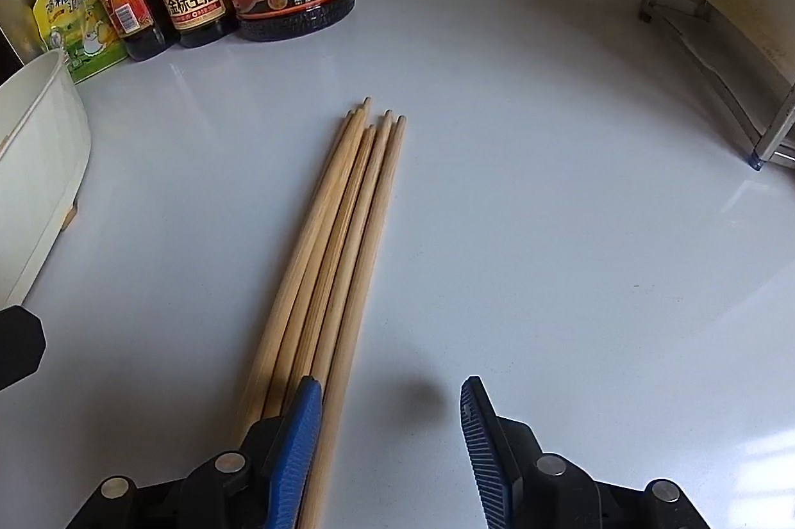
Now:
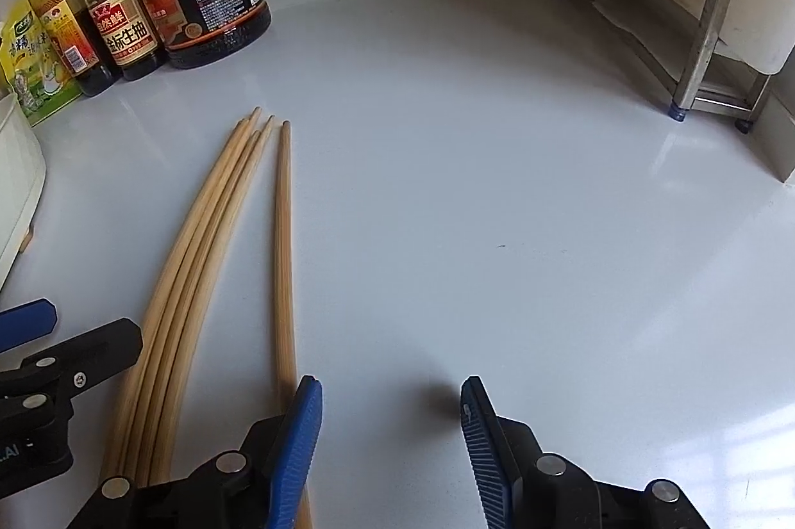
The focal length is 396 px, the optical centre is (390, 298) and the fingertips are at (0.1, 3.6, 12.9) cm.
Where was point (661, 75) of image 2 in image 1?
[746, 126]
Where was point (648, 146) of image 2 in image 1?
[719, 188]
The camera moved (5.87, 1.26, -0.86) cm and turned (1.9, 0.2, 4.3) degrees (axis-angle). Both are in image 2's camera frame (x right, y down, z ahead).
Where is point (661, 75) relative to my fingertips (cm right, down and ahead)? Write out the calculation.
Match in image 1: (746, 126)
Lens distortion: too large to triangulate
Estimated depth ≈ 18.0 cm
Right of the camera ≈ 17.7 cm
Down from the camera ≈ -14.5 cm
Offset = (right, down, depth) - fingertips = (17.7, -14.5, 18.0) - (0.1, 3.6, 12.9) = (17.6, -18.1, 5.1) cm
Between the fingers? no
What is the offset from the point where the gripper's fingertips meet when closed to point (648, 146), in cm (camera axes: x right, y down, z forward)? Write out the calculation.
Match in image 1: (719, 188)
Lens distortion: too large to triangulate
Estimated depth ≈ 17.2 cm
Right of the camera ≈ 14.3 cm
Down from the camera ≈ -8.4 cm
Offset = (right, down, depth) - fingertips = (14.3, -8.4, 17.2) - (0.1, 3.6, 12.9) = (14.2, -12.0, 4.3) cm
Between the fingers? no
